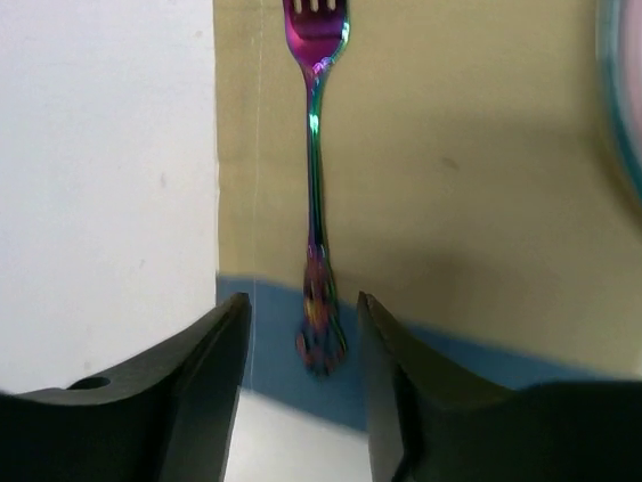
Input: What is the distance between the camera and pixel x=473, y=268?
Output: Roughly 17.2 cm.
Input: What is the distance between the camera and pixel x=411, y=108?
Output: Roughly 16.7 cm.
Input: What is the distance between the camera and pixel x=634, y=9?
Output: Roughly 13.4 cm.
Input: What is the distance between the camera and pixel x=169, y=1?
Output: Roughly 19.7 cm.
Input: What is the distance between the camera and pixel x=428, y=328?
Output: Roughly 18.4 cm.
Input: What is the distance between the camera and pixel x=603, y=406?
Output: Roughly 3.2 cm.
